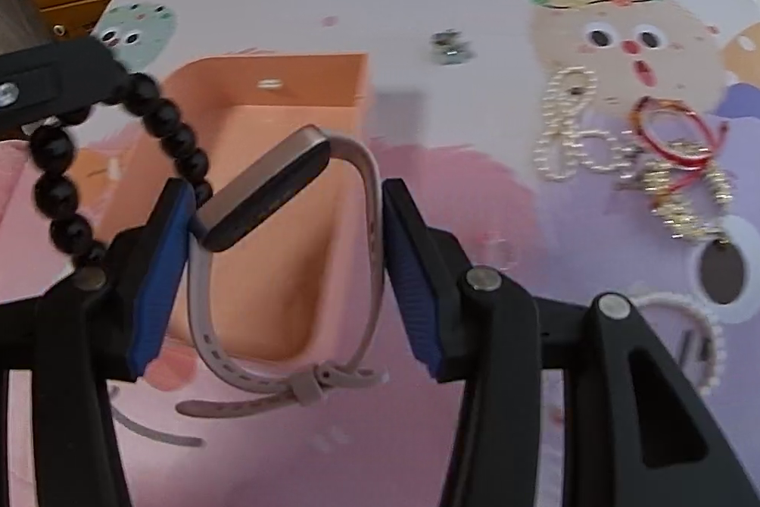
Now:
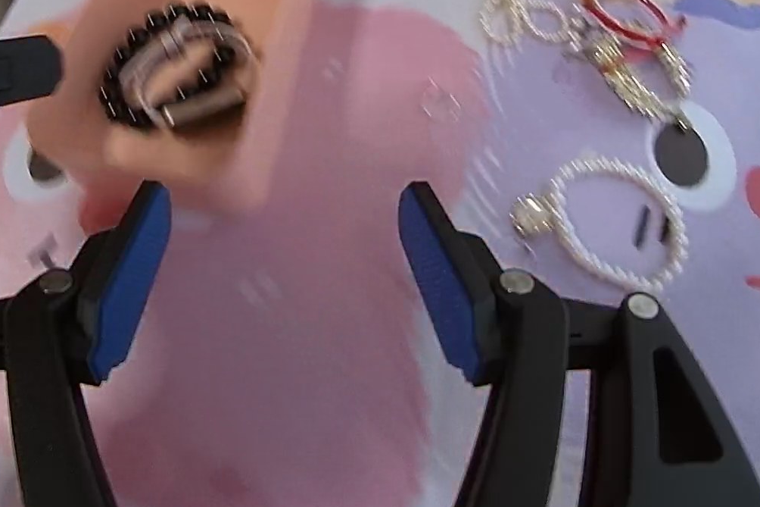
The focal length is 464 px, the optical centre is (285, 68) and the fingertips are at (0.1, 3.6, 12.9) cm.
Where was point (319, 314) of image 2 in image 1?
[388, 459]
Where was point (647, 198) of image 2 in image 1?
[690, 322]
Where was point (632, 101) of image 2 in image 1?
[680, 229]
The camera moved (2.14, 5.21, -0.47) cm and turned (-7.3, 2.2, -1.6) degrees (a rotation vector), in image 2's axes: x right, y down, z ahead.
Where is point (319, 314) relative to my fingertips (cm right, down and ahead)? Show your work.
In image 1: (388, 459)
Lens distortion: too large to triangulate
Estimated depth ≈ 17.5 cm
Right of the camera ≈ 1.4 cm
Down from the camera ≈ 10.3 cm
From the fingertips = (right, down, depth) − fingertips = (1.4, 10.3, 17.5) − (0.1, 3.6, 12.9) = (1.3, 6.7, 4.6) cm
Between the fingers? no
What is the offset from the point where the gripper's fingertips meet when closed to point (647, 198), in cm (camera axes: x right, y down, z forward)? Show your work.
In image 1: (690, 322)
Lens distortion: too large to triangulate
Estimated depth ≈ 16.8 cm
Right of the camera ≈ 17.6 cm
Down from the camera ≈ 6.3 cm
From the fingertips = (right, down, depth) − fingertips = (17.6, 6.3, 16.8) − (0.1, 3.6, 12.9) = (17.5, 2.7, 3.9) cm
Between the fingers? no
